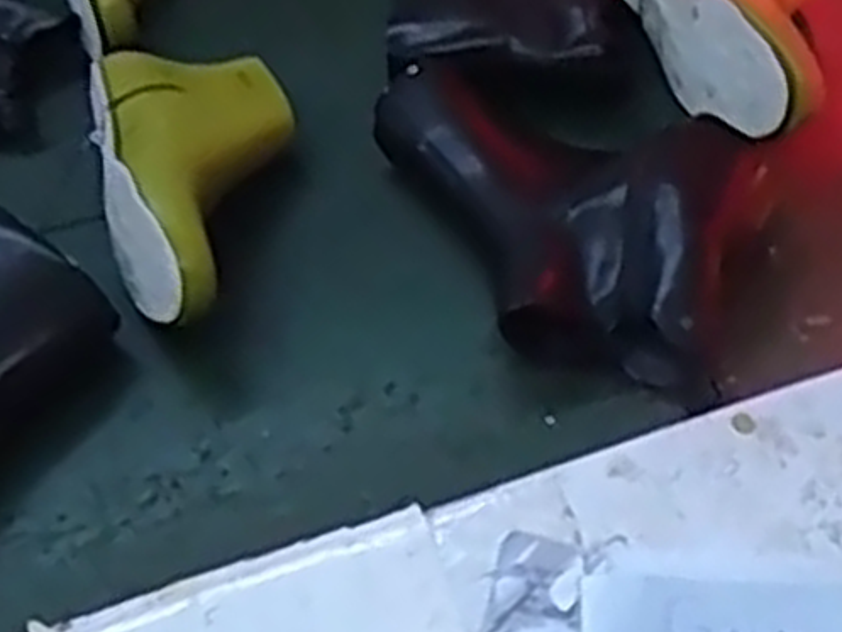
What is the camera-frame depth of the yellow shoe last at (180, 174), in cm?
74.0
